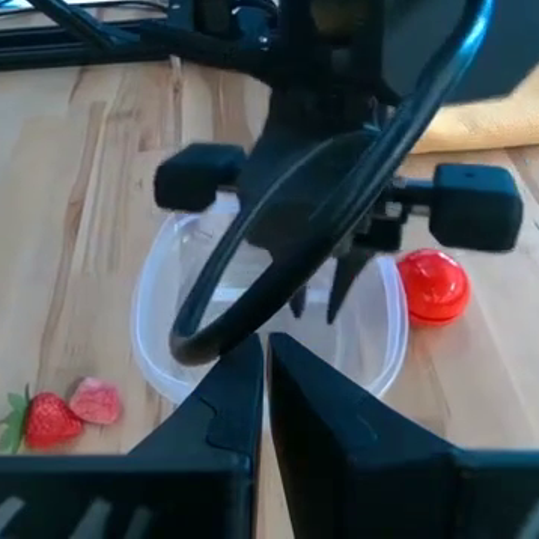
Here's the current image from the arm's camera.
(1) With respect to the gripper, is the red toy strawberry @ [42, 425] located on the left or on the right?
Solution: left
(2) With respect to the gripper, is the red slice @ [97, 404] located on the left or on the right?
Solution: left
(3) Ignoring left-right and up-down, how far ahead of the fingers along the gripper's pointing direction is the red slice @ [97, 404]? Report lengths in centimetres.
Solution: 16.5 centimetres
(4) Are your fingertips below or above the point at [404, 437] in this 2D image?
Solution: above
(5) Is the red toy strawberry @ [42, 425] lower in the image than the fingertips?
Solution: yes
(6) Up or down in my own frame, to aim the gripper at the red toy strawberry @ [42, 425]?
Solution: down
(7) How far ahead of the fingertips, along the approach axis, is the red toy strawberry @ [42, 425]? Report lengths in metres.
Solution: 0.148 metres
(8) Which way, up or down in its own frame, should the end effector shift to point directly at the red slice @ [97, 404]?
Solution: down
